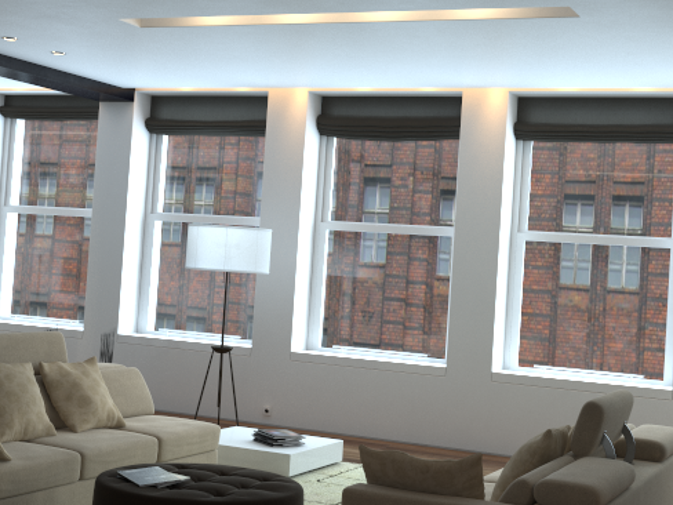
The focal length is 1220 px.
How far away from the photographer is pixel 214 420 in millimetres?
11070

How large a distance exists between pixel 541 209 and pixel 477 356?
137 centimetres

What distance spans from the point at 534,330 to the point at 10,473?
5.38m

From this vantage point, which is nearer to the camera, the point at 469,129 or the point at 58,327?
the point at 469,129

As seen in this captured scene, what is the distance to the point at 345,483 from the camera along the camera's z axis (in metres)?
8.25

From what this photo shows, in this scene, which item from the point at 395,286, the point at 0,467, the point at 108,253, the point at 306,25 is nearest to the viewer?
the point at 0,467

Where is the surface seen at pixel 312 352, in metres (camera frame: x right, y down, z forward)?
(-0.22, 0.89, 10.91)

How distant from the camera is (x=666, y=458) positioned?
21.1 ft

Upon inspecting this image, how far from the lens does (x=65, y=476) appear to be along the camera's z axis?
6.53 meters

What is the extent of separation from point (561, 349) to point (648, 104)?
214 cm

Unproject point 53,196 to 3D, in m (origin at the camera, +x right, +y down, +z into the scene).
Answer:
(-2.89, -0.57, 12.42)

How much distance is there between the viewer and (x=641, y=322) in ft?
32.8

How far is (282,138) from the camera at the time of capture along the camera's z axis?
10980 millimetres

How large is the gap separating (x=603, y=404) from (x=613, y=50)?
3.20 metres

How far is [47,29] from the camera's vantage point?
8558 mm

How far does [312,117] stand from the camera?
11001 mm

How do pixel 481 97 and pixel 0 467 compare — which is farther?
pixel 481 97

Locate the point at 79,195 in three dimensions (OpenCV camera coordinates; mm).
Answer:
(-2598, -579, 12293)

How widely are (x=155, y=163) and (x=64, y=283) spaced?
5.13 ft

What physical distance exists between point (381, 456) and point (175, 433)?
286 centimetres

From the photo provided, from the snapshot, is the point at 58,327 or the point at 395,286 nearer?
the point at 395,286

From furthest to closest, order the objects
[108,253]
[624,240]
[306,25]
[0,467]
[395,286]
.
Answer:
[108,253] → [395,286] → [624,240] → [306,25] → [0,467]

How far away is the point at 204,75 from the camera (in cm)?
1029
